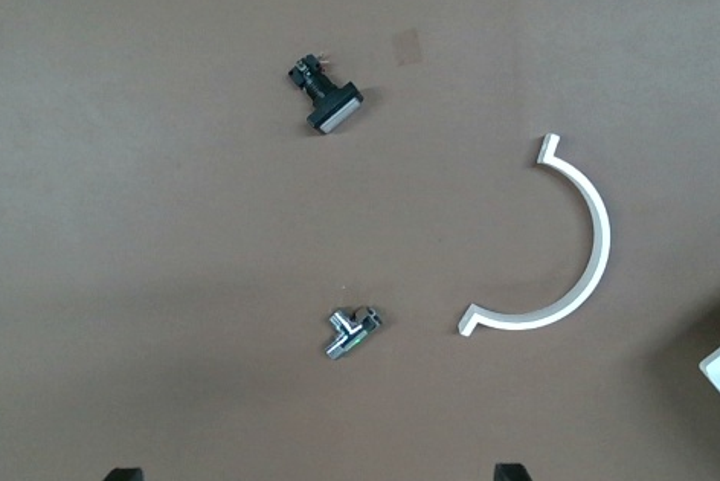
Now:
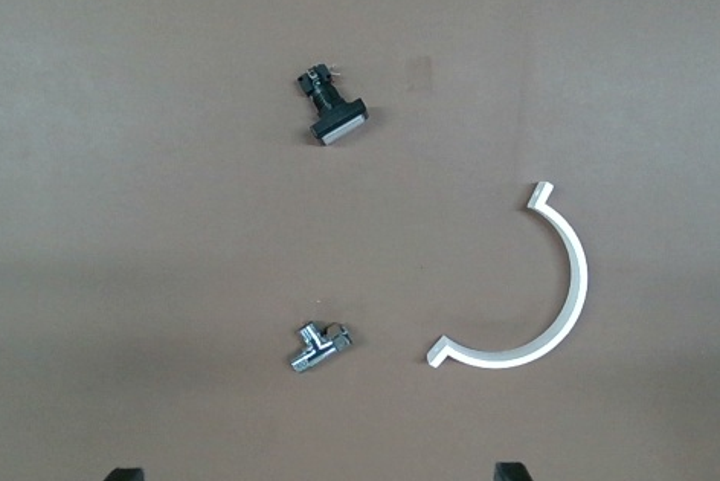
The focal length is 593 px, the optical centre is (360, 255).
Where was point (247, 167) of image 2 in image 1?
[255, 167]
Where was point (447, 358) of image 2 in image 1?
[478, 325]
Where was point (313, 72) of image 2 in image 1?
[302, 64]
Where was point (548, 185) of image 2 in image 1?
[554, 137]
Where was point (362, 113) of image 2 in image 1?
[355, 96]
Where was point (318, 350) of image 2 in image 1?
[349, 335]
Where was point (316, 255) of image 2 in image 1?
[334, 243]
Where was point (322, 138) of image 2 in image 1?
[320, 127]
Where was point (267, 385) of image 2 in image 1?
[307, 375]
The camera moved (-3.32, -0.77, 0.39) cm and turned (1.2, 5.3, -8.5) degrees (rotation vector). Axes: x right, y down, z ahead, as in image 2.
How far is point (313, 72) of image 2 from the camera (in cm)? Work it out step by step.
Same point in image 1: (302, 64)
Lens distortion: small
With the camera's turn undone = (302, 64) rotated by (-1.2, -5.3, 8.5) degrees = (275, 65)
Parallax in x = 275 - 313 = -38 px
Pixels from centre = 275 - 360 = -85 px
Depth = (focal length * move right - pixels from centre * move ahead) / parallax = (593 * (-3.32) - (-85) * 0.39) / (-38) = (-1968.76 - (-33.15)) / (-38) = -1935.61 / (-38) = 50.9 cm
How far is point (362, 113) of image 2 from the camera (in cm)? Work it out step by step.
Same point in image 1: (355, 96)
Lens distortion: small
With the camera's turn undone = (355, 96) rotated by (-1.2, -5.3, 8.5) degrees = (323, 106)
Parallax in x = 323 - 362 = -39 px
Pixels from centre = 323 - 360 = -37 px
Depth = (focal length * move right - pixels from centre * move ahead) / parallax = (593 * (-3.32) - (-37) * 0.39) / (-39) = (-1968.76 - (-14.43)) / (-39) = -1954.33 / (-39) = 50.1 cm
